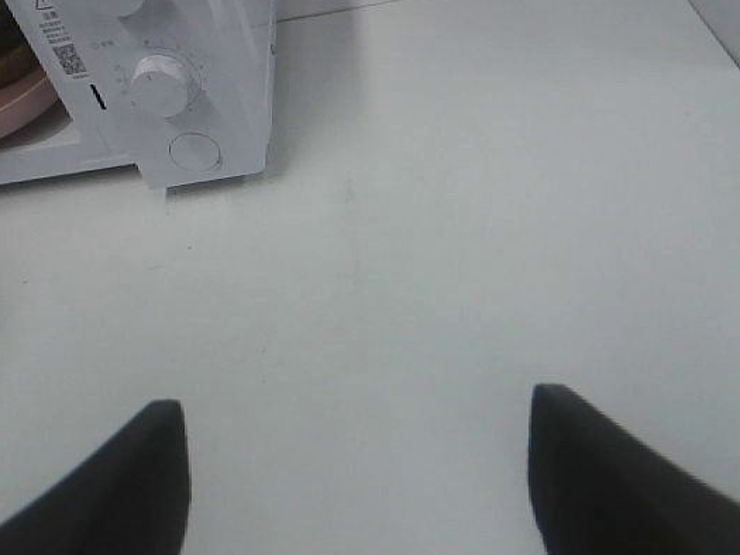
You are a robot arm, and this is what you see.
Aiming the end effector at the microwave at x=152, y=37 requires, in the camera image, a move up.
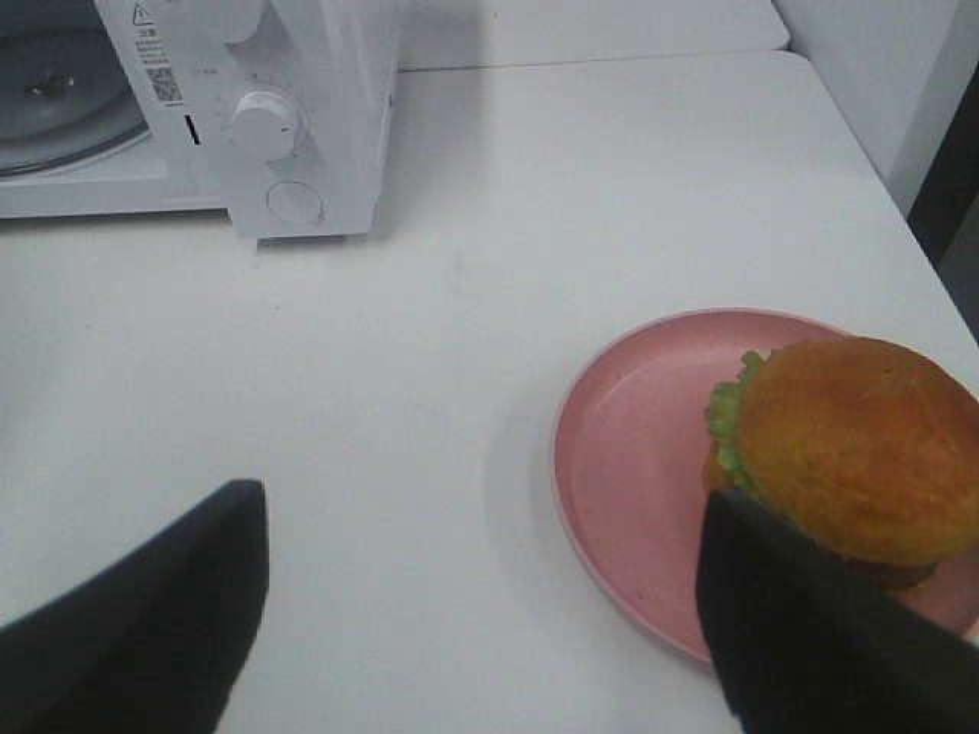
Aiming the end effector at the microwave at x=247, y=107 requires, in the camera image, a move up.
